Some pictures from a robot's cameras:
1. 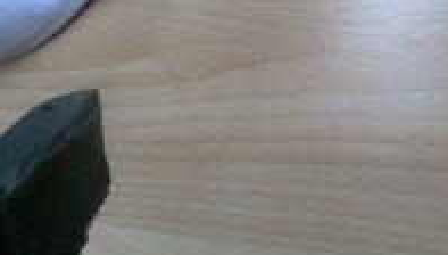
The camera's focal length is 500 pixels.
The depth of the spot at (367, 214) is 142 mm.
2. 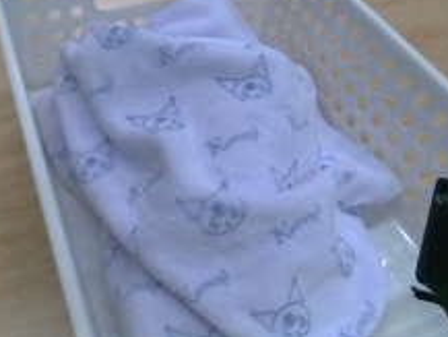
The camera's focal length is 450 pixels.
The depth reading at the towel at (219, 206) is 197 mm.
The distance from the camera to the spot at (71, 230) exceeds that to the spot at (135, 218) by 36 mm.
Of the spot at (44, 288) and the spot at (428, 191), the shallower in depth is the spot at (44, 288).
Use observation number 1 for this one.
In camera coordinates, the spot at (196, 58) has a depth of 200 mm.
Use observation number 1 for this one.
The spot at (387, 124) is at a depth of 165 mm.
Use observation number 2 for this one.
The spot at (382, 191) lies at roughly 269 mm from the camera.
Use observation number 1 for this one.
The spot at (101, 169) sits 96 mm from the camera.
